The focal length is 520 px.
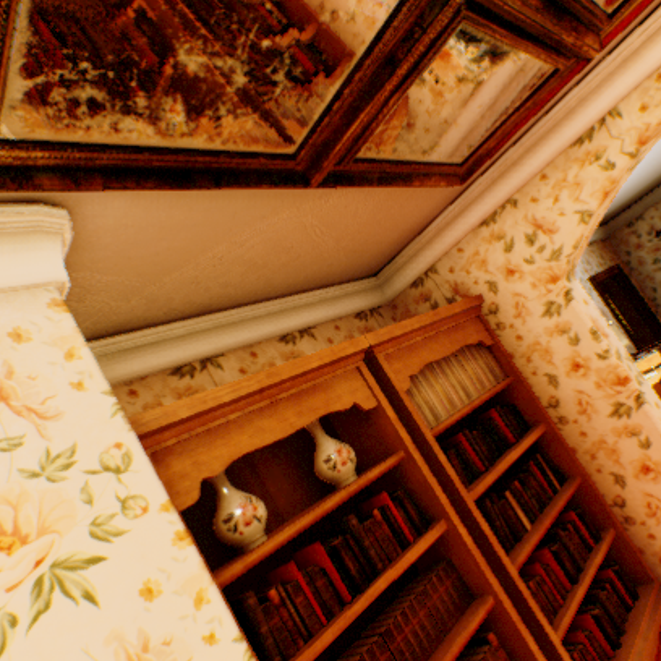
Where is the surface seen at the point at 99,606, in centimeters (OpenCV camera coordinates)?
(-57, 69, 130)

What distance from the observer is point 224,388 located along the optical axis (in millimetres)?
2121

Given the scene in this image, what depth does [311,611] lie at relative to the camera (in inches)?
77.9

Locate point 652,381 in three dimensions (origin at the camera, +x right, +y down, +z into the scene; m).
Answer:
(3.61, 0.58, 5.51)

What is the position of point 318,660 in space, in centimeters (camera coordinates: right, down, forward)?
(-5, 146, 220)

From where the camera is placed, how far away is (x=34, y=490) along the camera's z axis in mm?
1363

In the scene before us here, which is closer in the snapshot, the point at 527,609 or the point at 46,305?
the point at 46,305

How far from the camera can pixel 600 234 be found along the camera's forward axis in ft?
30.0

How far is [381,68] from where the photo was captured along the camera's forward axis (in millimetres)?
1933

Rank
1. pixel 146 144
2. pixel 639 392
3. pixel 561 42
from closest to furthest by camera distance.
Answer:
pixel 146 144 → pixel 561 42 → pixel 639 392

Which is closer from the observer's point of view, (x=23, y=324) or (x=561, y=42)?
(x=23, y=324)

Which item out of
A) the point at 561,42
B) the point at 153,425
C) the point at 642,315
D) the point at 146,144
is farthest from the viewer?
the point at 642,315

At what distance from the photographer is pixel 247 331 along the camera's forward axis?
3.35 metres

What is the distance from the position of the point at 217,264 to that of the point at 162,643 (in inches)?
70.4

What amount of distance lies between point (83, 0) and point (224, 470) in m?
1.66

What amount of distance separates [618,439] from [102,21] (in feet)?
11.7

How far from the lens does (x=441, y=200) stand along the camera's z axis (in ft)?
11.8

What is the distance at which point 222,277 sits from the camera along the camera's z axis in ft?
9.39

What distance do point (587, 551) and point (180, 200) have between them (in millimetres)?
3171

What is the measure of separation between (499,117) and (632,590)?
3084 millimetres

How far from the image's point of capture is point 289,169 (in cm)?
221

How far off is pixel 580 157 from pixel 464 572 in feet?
8.43

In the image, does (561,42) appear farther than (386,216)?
No
